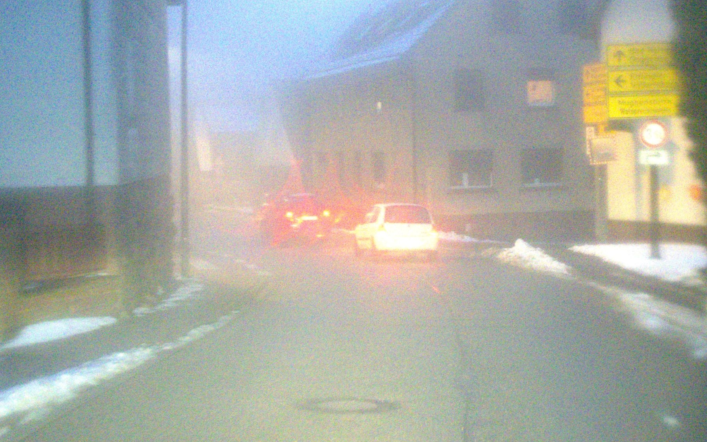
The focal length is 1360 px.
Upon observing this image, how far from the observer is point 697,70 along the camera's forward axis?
22.9 m

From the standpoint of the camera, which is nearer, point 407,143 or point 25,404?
point 25,404

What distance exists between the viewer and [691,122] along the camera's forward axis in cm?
2780

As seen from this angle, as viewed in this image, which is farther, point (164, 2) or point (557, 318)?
point (164, 2)

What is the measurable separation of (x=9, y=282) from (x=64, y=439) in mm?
4962

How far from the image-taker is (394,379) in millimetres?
11593

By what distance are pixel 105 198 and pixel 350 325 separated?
3.27m

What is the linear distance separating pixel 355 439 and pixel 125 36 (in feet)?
26.8

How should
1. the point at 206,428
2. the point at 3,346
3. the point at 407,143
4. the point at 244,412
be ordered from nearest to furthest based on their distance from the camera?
the point at 206,428 < the point at 244,412 < the point at 3,346 < the point at 407,143

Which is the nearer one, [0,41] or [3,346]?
[3,346]

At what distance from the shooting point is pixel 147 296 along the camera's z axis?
17.5 metres

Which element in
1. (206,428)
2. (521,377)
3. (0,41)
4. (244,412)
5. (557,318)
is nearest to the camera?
(206,428)

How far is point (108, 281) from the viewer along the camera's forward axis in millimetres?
15127

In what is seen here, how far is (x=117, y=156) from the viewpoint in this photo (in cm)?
1548

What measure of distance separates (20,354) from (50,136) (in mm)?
3624

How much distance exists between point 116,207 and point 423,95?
3493 centimetres

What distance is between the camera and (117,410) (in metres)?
9.60

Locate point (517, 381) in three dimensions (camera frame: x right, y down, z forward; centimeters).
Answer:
(140, 136, 1158)

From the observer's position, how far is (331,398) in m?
10.4

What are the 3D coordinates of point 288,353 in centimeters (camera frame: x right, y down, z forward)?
(-63, 127, 1318)

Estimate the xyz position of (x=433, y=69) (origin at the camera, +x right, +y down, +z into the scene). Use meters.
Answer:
(2.92, -5.49, 49.69)

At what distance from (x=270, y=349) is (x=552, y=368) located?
2.90 metres

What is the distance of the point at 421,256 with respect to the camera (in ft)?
106
